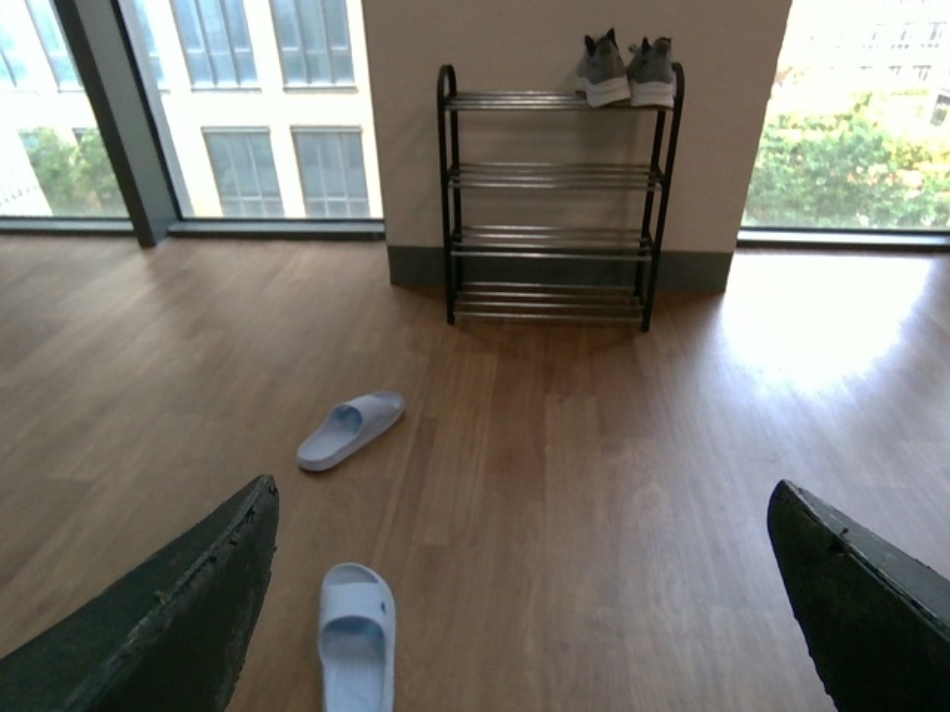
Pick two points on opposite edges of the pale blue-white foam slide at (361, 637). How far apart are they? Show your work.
Actual size ≈ 8.9 cm
Edge pixels: (318, 637), (394, 637)
Size in the image = 394 - 318 = 76 px
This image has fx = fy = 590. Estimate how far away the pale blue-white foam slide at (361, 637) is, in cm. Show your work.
Depth = focal length · actual size / size in the image = 590 · 8.9 / 76 = 69.1 cm
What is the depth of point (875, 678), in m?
0.077
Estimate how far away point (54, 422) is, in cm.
110.9
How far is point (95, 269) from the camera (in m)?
1.707
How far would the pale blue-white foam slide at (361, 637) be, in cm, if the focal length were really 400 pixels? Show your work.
Depth = focal length · actual size / size in the image = 400 · 8.9 / 76 = 46.8 cm
